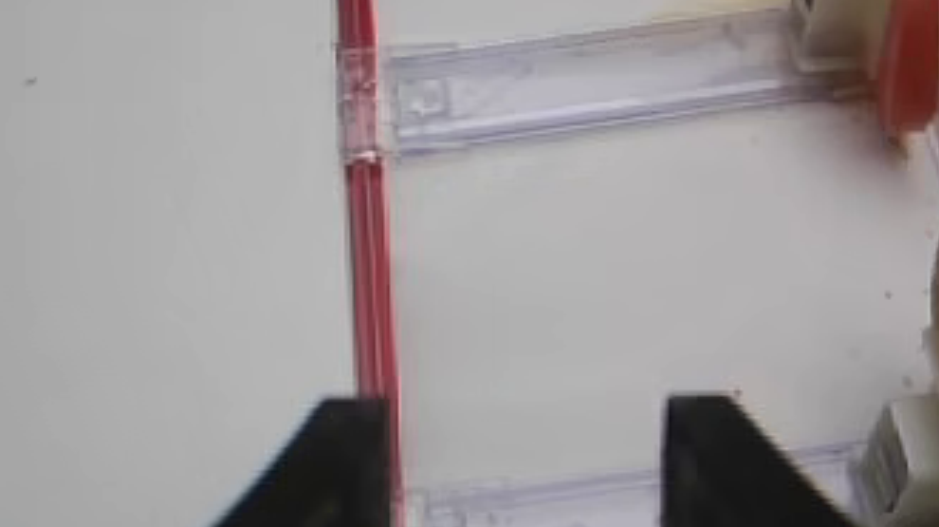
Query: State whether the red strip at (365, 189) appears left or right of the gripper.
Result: Left
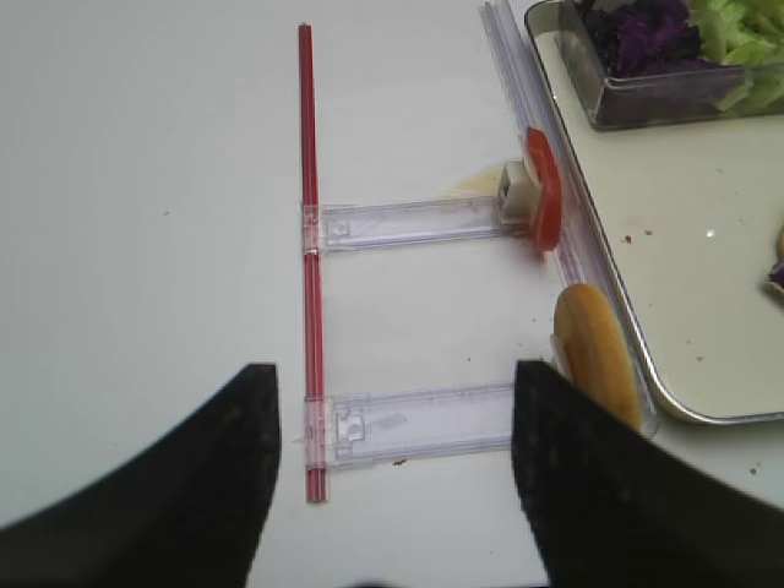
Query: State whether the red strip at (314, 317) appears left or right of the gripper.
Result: Left
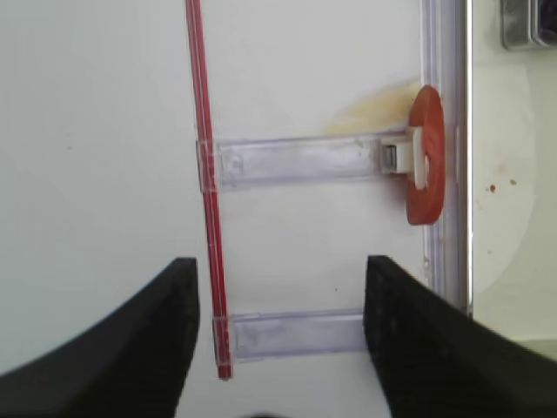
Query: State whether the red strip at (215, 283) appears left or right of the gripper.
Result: Left
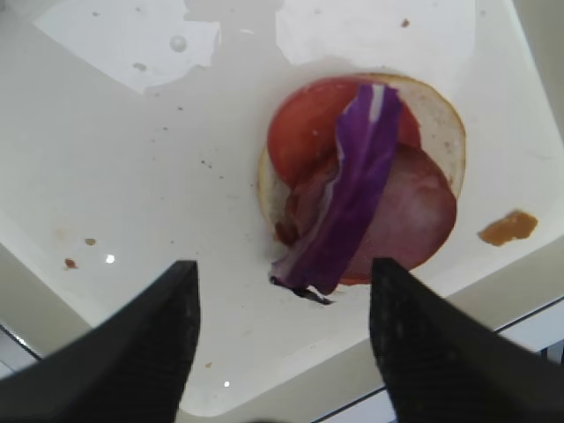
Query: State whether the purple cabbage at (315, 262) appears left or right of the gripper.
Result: Right
